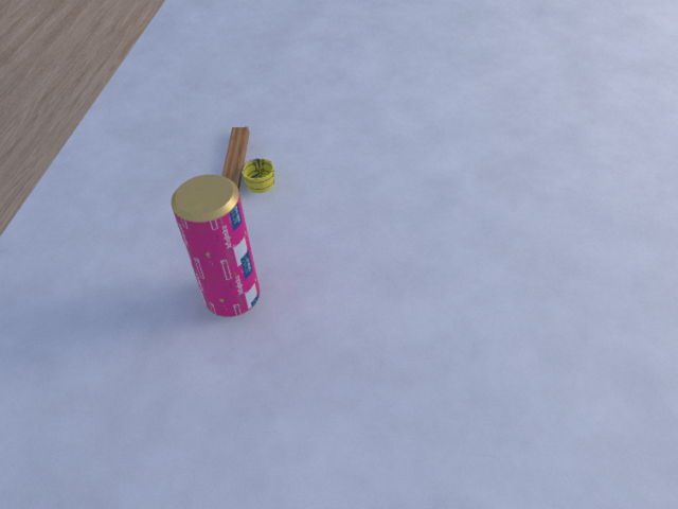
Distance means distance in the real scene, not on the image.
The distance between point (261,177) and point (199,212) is 23 centimeters.
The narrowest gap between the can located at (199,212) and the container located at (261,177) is 12 centimeters.
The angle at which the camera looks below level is 49°.
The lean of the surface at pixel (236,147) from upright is 90°.
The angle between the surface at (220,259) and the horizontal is 90°.
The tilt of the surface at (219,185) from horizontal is 0°.
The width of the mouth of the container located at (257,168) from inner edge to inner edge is 3 centimeters.
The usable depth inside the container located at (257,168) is 2 centimeters.
